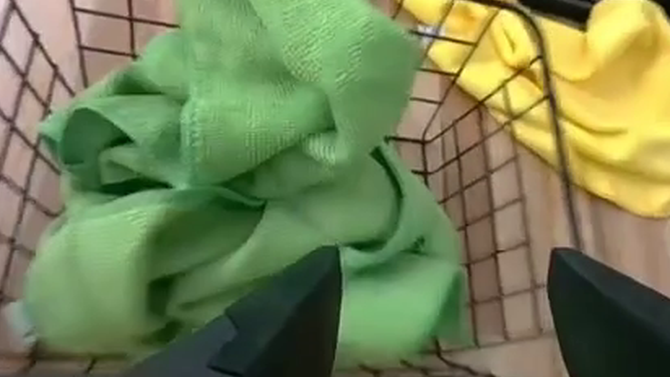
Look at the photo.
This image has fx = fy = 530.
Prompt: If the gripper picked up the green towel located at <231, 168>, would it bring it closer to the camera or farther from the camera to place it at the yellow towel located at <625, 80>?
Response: farther

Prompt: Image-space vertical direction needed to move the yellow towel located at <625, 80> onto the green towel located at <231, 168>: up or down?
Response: down

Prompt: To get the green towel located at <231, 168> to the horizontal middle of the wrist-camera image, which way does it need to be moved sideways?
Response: right

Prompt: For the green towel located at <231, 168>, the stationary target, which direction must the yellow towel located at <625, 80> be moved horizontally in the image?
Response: left

